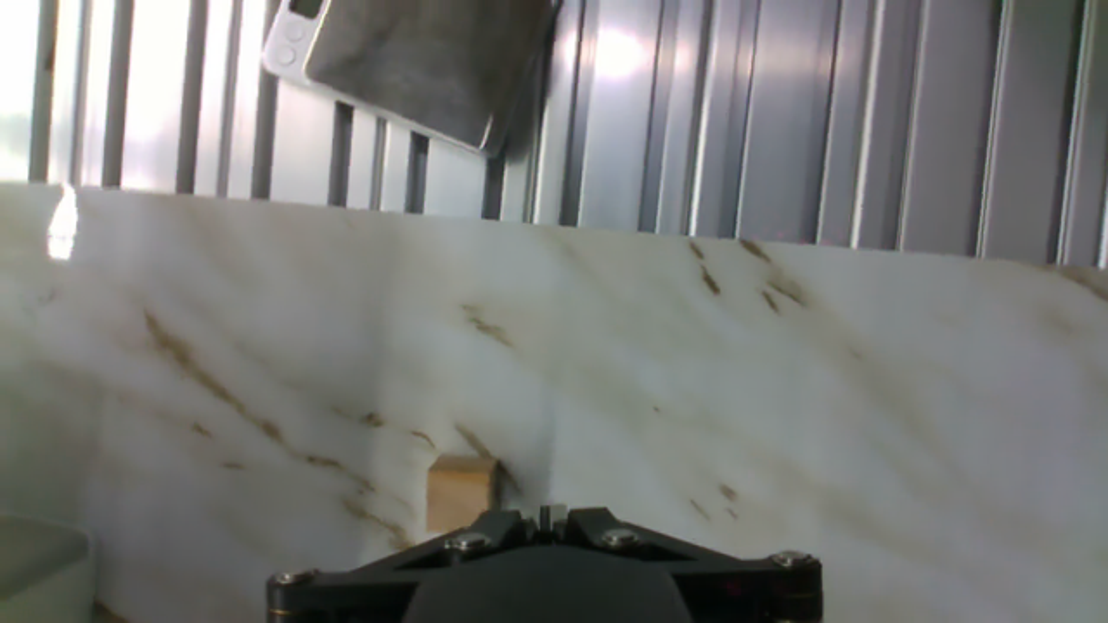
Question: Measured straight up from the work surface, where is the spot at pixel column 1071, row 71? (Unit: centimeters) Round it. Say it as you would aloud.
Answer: Zero centimetres.

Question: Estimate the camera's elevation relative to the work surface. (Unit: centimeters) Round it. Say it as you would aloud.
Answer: Forty centimetres.

